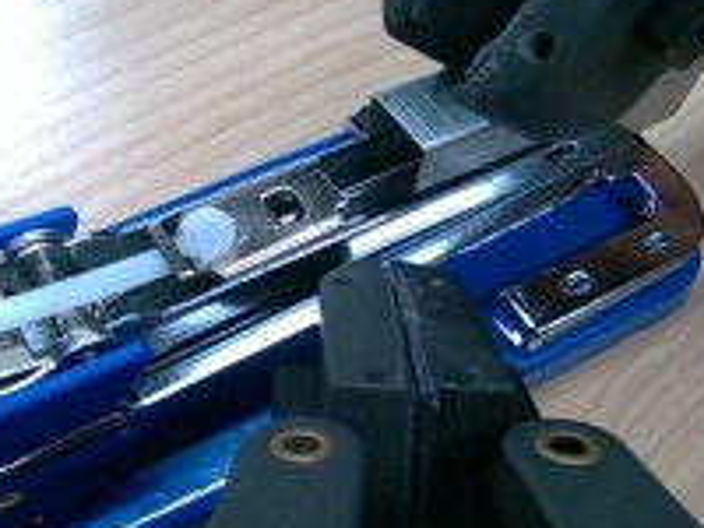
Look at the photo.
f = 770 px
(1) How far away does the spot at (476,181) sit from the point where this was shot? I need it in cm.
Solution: 11.8 centimeters
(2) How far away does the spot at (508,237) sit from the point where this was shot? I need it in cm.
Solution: 11.9 centimeters
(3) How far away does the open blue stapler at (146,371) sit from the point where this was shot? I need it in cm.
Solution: 9.3 centimeters
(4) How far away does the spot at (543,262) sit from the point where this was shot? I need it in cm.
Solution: 12.5 centimeters
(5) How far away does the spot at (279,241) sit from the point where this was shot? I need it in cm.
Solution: 9.9 centimeters
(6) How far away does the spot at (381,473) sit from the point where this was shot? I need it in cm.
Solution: 6.2 centimeters
